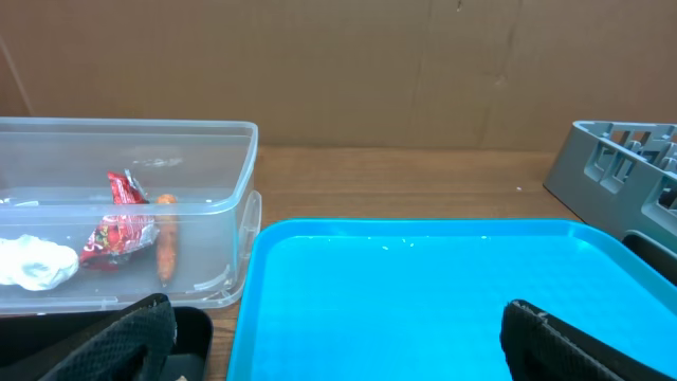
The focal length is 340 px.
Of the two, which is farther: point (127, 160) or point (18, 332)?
point (127, 160)

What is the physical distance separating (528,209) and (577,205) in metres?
0.066

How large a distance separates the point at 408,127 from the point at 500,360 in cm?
43.1

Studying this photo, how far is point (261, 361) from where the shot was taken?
10.04 inches

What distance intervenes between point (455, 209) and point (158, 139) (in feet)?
1.266

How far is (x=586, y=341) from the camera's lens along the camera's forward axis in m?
0.069

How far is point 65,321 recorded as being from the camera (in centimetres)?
23.7

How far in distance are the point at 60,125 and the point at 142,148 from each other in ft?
0.289

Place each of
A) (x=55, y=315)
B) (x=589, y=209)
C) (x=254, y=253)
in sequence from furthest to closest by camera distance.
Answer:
(x=589, y=209)
(x=254, y=253)
(x=55, y=315)

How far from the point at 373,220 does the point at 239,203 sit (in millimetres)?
180

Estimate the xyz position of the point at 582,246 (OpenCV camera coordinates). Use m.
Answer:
(0.286, 0.064, 0.401)

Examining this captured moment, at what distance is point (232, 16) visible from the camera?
1.669ft

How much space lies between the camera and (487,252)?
0.382 meters

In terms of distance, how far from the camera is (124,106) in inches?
22.18

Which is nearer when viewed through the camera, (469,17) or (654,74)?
(469,17)

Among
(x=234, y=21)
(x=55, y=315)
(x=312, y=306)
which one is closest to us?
(x=55, y=315)

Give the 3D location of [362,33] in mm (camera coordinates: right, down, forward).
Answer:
(35, -247, 534)

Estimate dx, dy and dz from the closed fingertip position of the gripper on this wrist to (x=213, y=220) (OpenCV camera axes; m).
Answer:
(-0.092, -0.013, 0.158)

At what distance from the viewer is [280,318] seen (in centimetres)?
29.1

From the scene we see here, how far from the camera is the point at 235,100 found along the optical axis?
0.571 m

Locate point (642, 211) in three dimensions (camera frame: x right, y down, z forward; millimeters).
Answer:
(338, 21, 379)

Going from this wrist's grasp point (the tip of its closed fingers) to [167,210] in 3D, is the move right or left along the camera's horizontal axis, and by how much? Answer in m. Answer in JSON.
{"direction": "left", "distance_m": 0.123}

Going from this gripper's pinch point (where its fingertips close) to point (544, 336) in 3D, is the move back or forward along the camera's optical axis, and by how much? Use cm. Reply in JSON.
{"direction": "back", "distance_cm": 1.8}

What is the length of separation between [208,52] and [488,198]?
476mm

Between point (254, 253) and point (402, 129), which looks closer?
point (254, 253)

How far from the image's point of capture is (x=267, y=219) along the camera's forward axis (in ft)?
1.367

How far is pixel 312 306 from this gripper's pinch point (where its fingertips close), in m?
0.220
